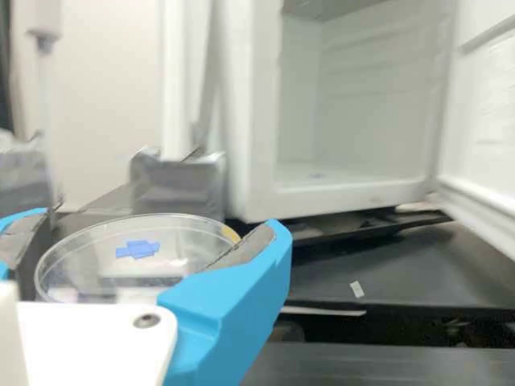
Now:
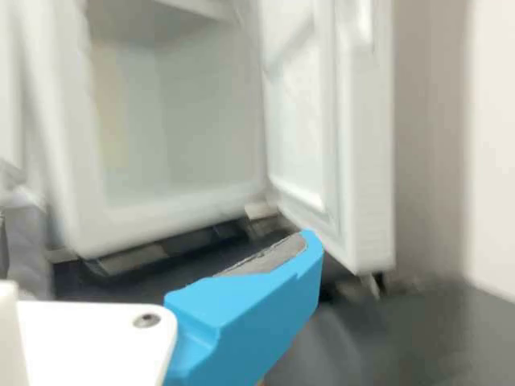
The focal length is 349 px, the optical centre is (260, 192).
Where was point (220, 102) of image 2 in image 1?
[388, 80]
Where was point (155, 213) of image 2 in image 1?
[314, 191]
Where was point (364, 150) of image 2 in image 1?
out of view
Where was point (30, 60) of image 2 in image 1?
[230, 30]
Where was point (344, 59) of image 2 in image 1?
out of view
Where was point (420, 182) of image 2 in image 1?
out of view
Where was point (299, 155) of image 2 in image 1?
[500, 150]
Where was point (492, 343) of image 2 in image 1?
out of view
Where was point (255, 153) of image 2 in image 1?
[422, 139]
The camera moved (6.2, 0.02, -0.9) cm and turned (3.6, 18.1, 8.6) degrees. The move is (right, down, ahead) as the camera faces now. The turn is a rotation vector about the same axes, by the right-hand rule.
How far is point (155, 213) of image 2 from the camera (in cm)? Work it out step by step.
Same point in image 1: (314, 191)
Lens distortion: small
Without the rotation = (314, 191) rotated by (-3.6, -18.1, -8.6) degrees = (204, 213)
Shift in x = 204 - 155 = 49 px
Pixels from centre = 204 - 260 = -56 px
Depth = (focal length * move right - pixels from centre * move ahead) / shift = (349 * 6.2 - (-56) * (-0.9)) / 49 = (2163.8 - 50.4) / 49 = 2113.4 / 49 = 43.1 cm
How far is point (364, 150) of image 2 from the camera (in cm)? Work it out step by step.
Same point in image 1: out of view, so can't triangulate
Estimated depth ~ 26.9 cm
